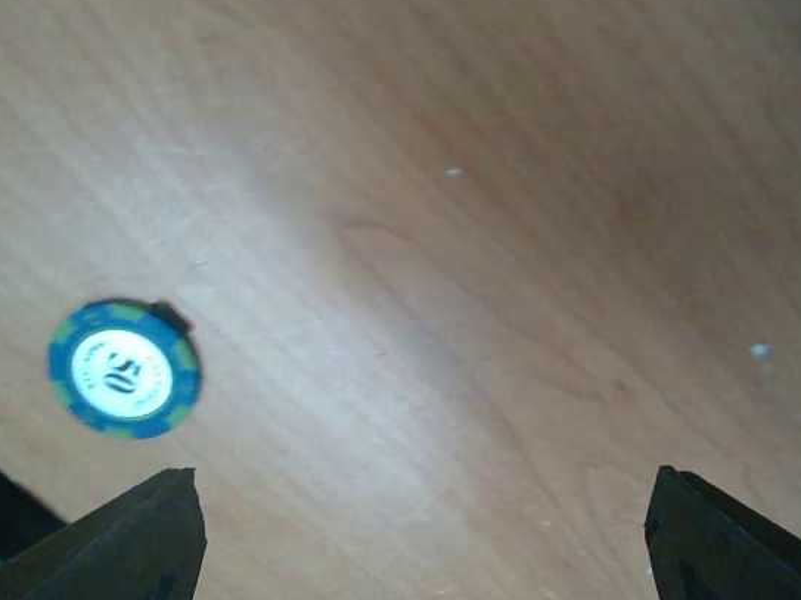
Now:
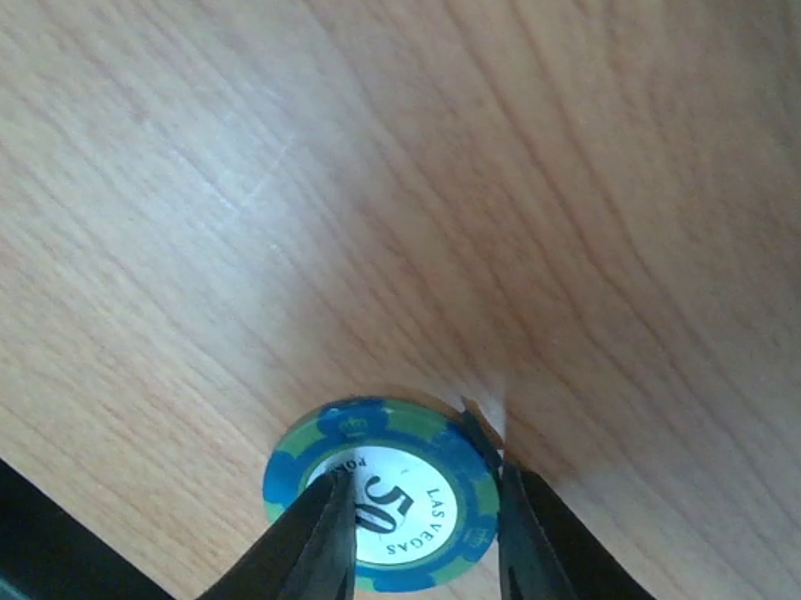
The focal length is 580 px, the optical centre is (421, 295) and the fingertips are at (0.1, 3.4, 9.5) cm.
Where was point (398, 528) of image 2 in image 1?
[136, 388]
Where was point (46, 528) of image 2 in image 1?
out of view
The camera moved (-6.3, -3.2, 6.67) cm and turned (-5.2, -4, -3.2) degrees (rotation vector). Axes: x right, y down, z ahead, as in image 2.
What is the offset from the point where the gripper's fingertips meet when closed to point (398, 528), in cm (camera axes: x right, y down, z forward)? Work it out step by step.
Match in image 1: (136, 388)
Lens distortion: small
Without the rotation = (136, 388) rotated by (5.2, 4, 3.2) degrees = (184, 318)
Shift in x = 184 − 398 = -214 px
Pixels from centre = 184 − 421 = -237 px
Depth = (focal length × move right − pixels from centre × move ahead) ÷ shift = (580 × (-6.3) − (-237) × 6.67) ÷ (-214) = (-3654 − (-1580.79)) ÷ (-214) = -2073.21 ÷ (-214) = 9.7 cm
Right of the camera = (x − centre x) × depth ÷ focal length = (398 − 421) × 9.7 ÷ 580 = -0.4 cm
Down from the camera = (y − centre y) × depth ÷ focal length = (528 − 295) × 9.7 ÷ 580 = 3.9 cm
From the fingertips = (right, down, depth) − fingertips = (-0.4, 3.9, 9.7) − (0.1, 3.4, 9.5) = (-0.5, 0.5, 0.2) cm
If I closed now, would that point be between the fingertips? yes
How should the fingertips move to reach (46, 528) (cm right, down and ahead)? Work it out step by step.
Match in image 1: out of view, so can't triangulate
Estimated depth ≈ 11.7 cm
Right of the camera ≈ -7.7 cm
Down from the camera ≈ 4.8 cm
From the fingertips = (right, down, depth) − fingertips = (-7.7, 4.8, 11.7) − (0.1, 3.4, 9.5) = (-7.8, 1.4, 2.2) cm
If I closed now, would that point be between the fingertips? no
